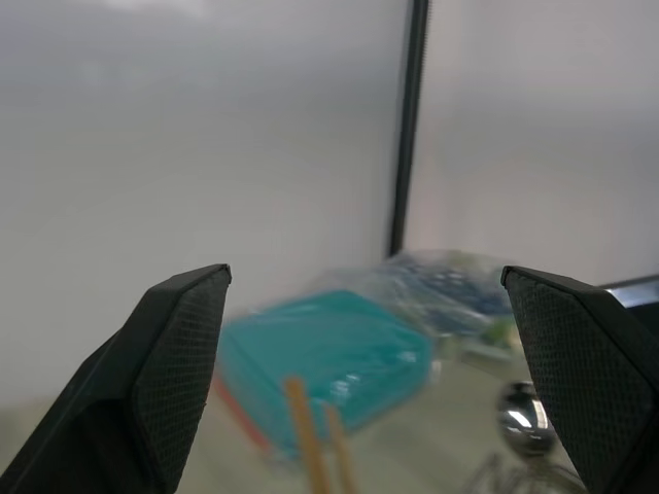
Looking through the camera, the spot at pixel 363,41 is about 0.729m away.
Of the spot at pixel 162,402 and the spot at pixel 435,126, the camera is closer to the spot at pixel 162,402.
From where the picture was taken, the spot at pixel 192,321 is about 0.079m away.
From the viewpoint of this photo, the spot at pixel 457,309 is 0.571m away.
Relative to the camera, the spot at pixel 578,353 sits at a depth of 0.074m.
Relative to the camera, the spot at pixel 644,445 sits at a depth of 0.061m.
